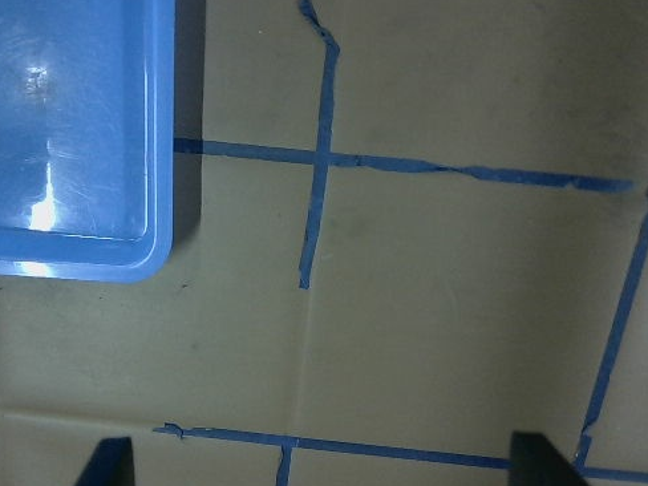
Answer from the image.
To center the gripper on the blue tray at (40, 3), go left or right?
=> left
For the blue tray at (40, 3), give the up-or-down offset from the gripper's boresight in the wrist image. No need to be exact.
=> 18 centimetres up
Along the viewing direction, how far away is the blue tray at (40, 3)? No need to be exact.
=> 42 centimetres
